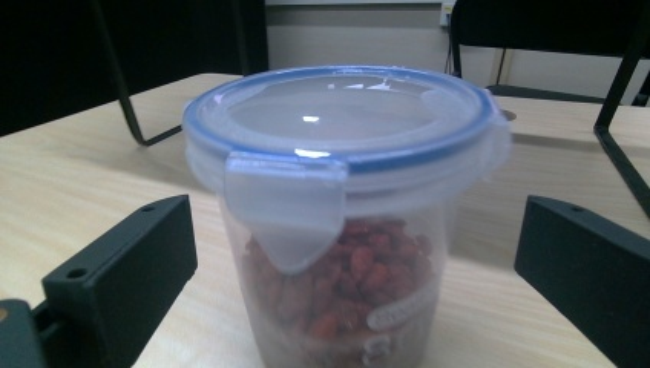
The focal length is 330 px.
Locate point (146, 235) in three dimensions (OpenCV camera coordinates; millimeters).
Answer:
(-38, 11, 70)

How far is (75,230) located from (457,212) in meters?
0.33

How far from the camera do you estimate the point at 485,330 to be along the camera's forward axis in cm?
18.9

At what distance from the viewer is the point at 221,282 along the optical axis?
22.6 centimetres

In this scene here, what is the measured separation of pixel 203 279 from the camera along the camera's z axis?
22.8cm

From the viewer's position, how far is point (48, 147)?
0.46 meters

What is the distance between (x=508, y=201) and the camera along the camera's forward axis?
0.30 meters

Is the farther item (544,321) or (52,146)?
(52,146)

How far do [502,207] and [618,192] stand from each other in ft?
0.39

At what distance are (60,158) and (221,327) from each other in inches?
14.90

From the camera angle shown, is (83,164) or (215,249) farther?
(83,164)

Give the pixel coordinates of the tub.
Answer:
(342,230)

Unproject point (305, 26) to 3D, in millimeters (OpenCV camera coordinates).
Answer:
(-107, -907, 1921)

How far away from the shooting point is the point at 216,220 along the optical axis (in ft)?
0.95

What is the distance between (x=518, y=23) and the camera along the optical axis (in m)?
0.90

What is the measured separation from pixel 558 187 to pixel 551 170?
0.04 meters

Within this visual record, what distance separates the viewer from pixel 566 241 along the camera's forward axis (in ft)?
0.25

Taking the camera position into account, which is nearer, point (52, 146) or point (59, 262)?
point (59, 262)
